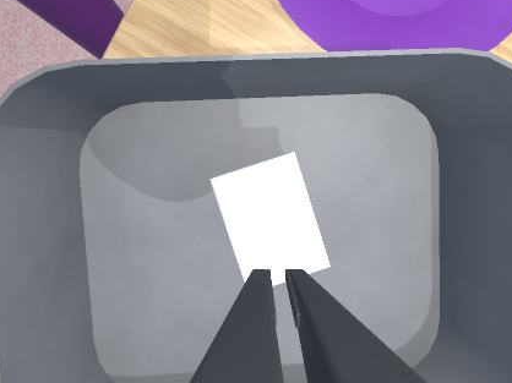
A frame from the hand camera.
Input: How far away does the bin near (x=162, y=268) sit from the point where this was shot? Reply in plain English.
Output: Somewhere near 19 cm.
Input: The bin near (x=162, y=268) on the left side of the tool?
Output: Yes.
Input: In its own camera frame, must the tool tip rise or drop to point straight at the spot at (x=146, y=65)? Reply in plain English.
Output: Needs to go up.
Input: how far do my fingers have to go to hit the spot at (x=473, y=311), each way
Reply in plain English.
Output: Looks like 13 cm right, 6 cm down and 6 cm forward.
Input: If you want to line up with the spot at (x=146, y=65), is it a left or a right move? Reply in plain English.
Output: left
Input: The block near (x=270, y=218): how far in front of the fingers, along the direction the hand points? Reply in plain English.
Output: 5 cm from the fingertips.
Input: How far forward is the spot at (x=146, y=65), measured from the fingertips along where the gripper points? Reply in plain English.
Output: About 3 cm along the axis.
